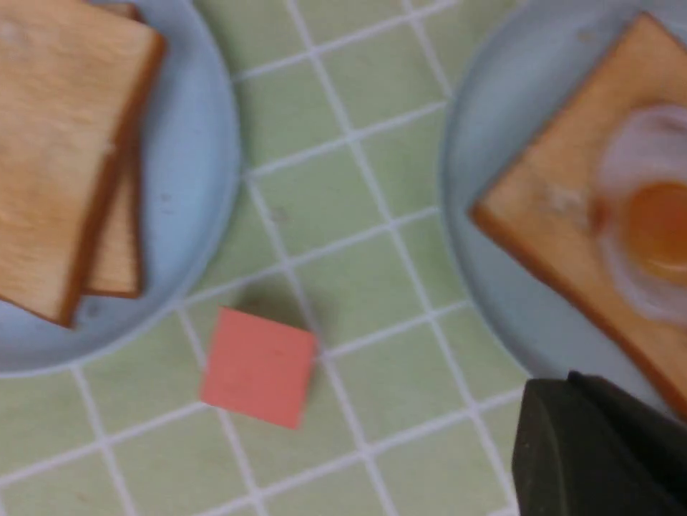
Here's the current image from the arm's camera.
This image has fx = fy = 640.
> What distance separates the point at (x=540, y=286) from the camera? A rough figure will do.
27 cm
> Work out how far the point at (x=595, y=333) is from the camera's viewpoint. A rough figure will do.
27 cm
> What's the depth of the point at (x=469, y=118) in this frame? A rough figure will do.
28 cm
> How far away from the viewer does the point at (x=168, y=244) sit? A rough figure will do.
26 cm
